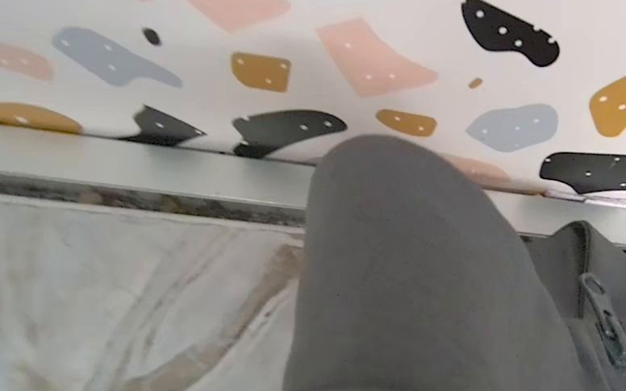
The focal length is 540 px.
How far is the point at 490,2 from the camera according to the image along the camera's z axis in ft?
0.587

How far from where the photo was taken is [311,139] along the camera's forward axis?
0.825 ft

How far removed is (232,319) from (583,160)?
169 mm

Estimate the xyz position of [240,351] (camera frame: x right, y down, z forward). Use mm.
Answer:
(-24, 54, 210)

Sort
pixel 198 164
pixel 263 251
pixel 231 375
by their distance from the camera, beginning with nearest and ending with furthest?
pixel 231 375 → pixel 263 251 → pixel 198 164

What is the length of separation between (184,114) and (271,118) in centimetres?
3.7

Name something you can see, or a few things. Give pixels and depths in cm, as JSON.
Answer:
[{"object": "zip slider", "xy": [611, 334], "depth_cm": 18.5}]

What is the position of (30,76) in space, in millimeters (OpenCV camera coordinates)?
(-102, -41, 244)

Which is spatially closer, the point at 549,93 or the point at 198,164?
the point at 549,93

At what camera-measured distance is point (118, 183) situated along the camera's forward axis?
24.9cm

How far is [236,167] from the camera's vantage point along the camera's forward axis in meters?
0.252

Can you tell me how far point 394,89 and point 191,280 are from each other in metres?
0.104

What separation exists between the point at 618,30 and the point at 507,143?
7.3 cm

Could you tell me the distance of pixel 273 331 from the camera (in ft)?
0.698

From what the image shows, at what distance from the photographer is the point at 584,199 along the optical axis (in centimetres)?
25.7

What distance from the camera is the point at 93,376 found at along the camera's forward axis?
0.208 meters

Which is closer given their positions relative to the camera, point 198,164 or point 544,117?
point 544,117

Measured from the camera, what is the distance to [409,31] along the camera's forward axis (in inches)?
7.72
